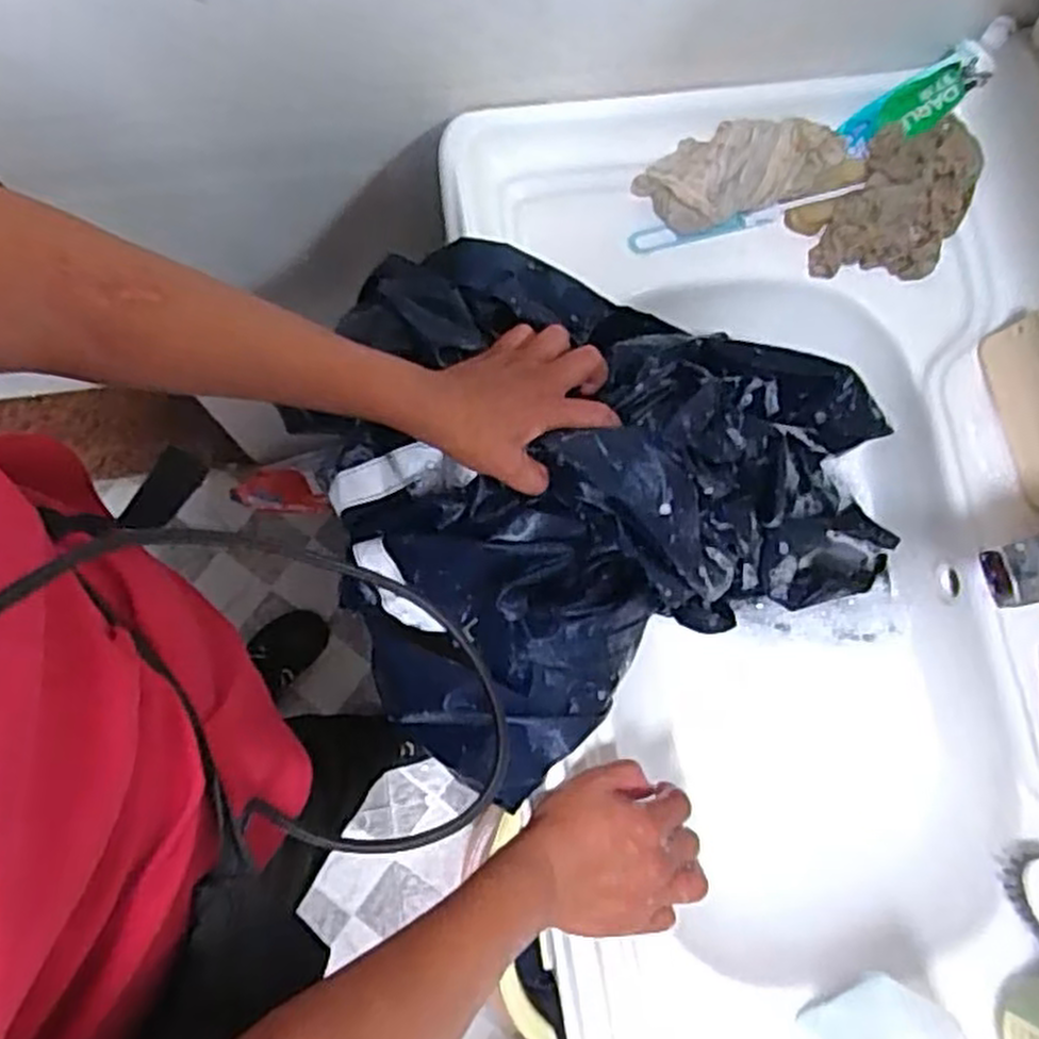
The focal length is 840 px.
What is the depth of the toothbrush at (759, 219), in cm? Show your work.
Edges: (627, 246), (861, 189)
True span parallel to the image plane ≈ 19.6 cm
Apparent span = sqrt((861 - 627)^2 + (246 - 189)^2) = 241 px
Depth = focal length * true span / apparent span = 840 * 19.6 / 241 = 68.3 cm
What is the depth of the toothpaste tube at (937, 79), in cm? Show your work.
Edges: (845, 142), (1014, 30)
True span parallel to the image plane ≈ 16.1 cm
Apparent span = sqrt((1014 - 845)^2 + (142 - 30)^2) = 203 px
Depth = focal length * true span / apparent span = 840 * 16.1 / 203 = 66.6 cm
